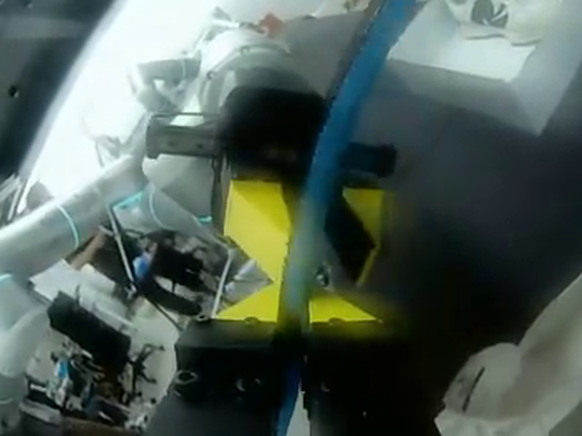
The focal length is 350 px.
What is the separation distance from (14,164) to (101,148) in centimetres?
316.5

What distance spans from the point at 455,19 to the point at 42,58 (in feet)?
14.57

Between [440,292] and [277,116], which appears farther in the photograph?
[440,292]

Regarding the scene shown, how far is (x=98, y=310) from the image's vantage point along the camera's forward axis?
4121mm

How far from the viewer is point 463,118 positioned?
1.695 ft

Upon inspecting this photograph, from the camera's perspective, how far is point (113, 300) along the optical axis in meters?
4.59

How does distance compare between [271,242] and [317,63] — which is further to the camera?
[317,63]

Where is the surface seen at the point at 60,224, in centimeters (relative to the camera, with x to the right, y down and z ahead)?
(-37.1, 2.7, 48.0)

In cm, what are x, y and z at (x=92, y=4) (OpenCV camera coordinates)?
(-247.1, -245.7, 314.9)

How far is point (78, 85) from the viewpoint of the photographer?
352.2 centimetres

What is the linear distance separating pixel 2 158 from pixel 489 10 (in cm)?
502.0

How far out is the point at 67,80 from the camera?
3.42 metres

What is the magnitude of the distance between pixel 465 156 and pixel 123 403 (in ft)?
12.11

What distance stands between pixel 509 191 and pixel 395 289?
0.676 feet

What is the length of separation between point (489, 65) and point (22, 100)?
4660 millimetres

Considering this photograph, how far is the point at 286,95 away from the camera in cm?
19.7

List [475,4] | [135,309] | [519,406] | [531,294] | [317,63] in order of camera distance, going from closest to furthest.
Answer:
[519,406]
[531,294]
[475,4]
[317,63]
[135,309]

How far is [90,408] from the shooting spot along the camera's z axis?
2.56 meters

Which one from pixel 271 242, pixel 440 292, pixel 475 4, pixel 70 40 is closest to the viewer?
pixel 271 242

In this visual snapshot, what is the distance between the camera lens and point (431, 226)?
18.79 inches

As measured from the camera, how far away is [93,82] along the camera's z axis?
3586mm

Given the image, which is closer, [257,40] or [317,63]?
[257,40]

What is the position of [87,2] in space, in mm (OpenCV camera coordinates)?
(-2534, -2472, 3113)
